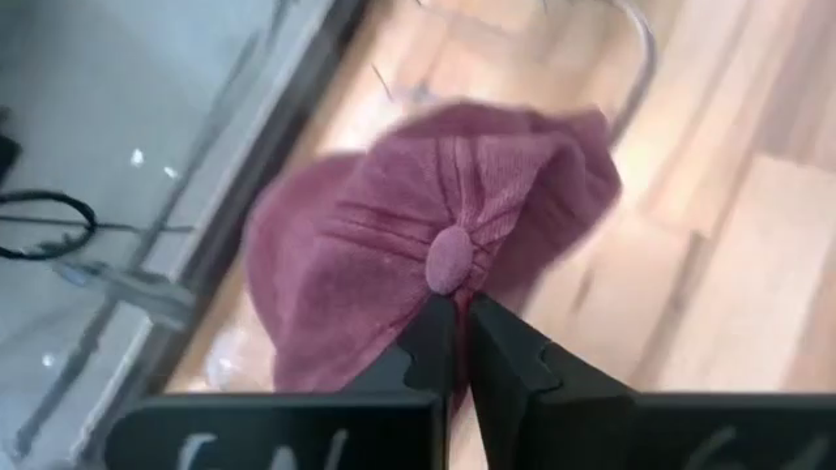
**Question:** To line the hand up with the maroon hat, how far left or right, and how far up or down? Give it in centimeters.
**Answer:** left 0.8, up 1.5

